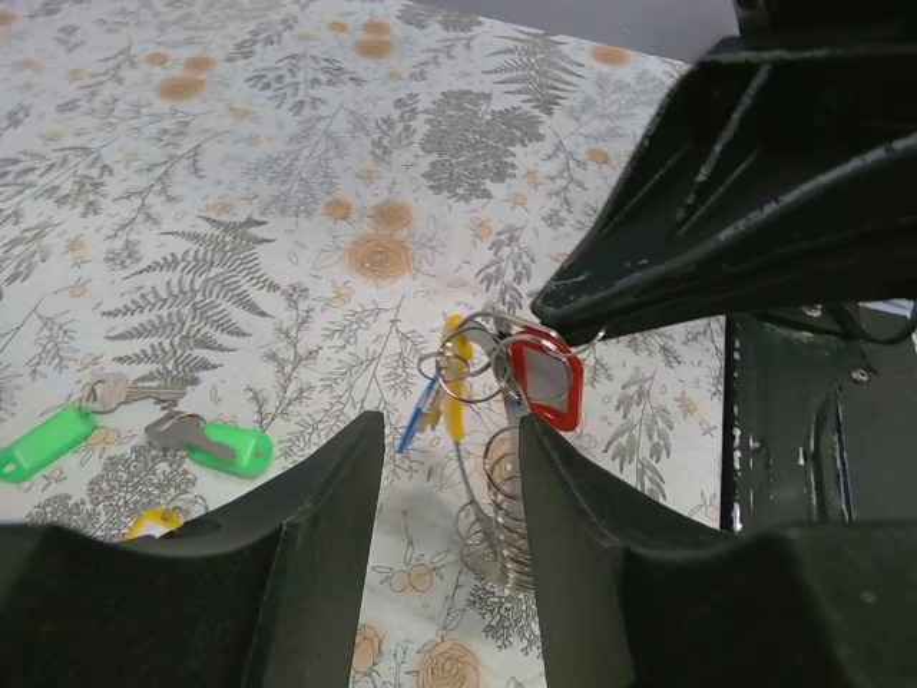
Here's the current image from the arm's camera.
Sorting objects by depth in ascending order, with depth measured from the camera, which comes first, the red tag at (552, 387) or the yellow tag at (158, 519)?
A: the red tag
B: the yellow tag
Answer: A
If this photo were flipped top to bottom, would the yellow tag at (158, 519) appear to the right or left of the red tag at (552, 387)?
A: left
B: right
Answer: A
A person stands opposite the camera, facing it. Is 'reach left from the red tag at (552, 387)' the right advice for getting the yellow tag at (158, 519)?
A: yes
B: no
Answer: B
